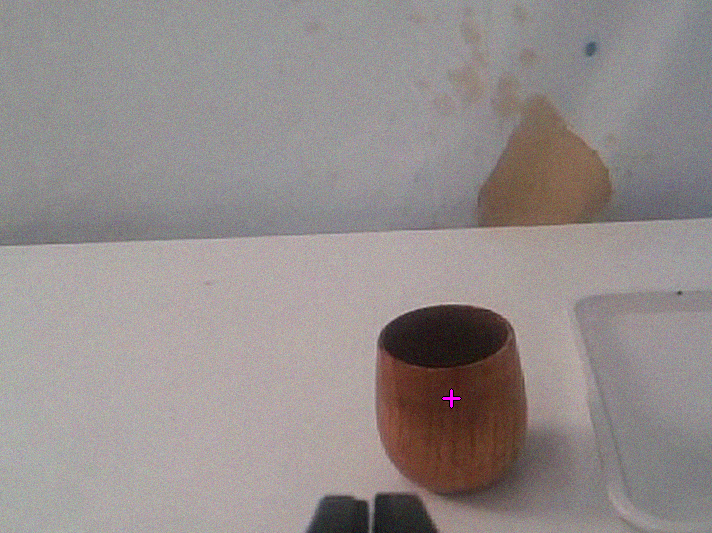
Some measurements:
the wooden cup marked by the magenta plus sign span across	2.8 inches
